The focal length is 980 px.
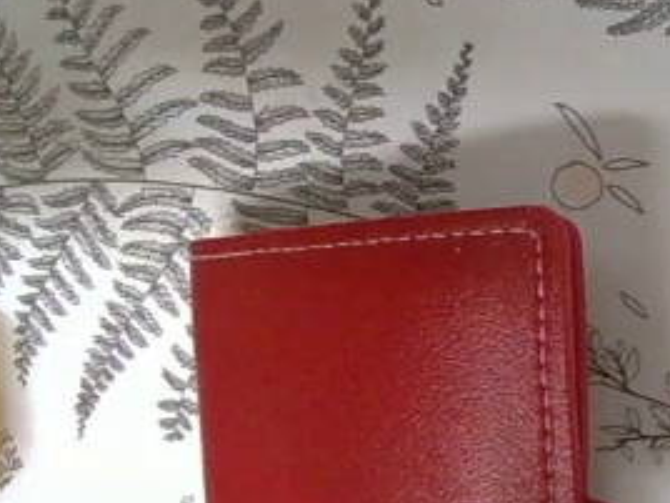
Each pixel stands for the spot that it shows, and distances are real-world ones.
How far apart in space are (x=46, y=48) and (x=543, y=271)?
0.127 m

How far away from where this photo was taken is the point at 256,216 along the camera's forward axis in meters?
0.186

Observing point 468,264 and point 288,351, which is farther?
point 288,351

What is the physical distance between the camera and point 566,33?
6.18 inches

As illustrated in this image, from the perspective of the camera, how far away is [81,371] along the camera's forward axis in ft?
0.678

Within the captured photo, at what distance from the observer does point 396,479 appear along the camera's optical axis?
14.1cm

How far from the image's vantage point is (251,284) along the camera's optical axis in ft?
0.523

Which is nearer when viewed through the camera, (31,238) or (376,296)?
(376,296)

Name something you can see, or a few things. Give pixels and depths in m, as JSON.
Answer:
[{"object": "wallet", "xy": [376, 459], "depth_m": 0.143}]

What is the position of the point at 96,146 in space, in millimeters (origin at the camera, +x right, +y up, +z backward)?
(-46, 20, -205)

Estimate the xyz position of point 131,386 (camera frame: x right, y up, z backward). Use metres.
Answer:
(-0.039, -0.027, -0.201)

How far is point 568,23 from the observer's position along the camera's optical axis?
15.7 centimetres

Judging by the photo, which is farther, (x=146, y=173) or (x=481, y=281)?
(x=146, y=173)

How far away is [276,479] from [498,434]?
0.134 feet

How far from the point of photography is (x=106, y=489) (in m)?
0.204

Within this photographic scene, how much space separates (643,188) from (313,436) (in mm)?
64

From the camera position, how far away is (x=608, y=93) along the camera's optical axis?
0.503ft
